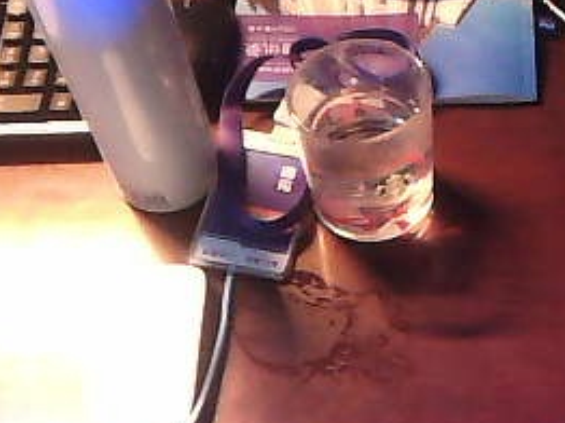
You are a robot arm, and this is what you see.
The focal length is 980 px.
* **the spot at pixel x=365, y=100 camera distance:** 53.3 centimetres
* **the spot at pixel x=548, y=199 camera depth:** 58.0 centimetres
* **the spot at pixel x=264, y=160 depth value:** 62.2 centimetres
* **the spot at pixel x=231, y=104 depth estimate:** 65.5 centimetres
* **camera-to-spot at pixel x=50, y=232 distance:** 62.4 centimetres
* **depth of the spot at pixel x=208, y=186:** 61.8 centimetres
* **the spot at pixel x=162, y=210 depth (from camera):** 61.9 centimetres
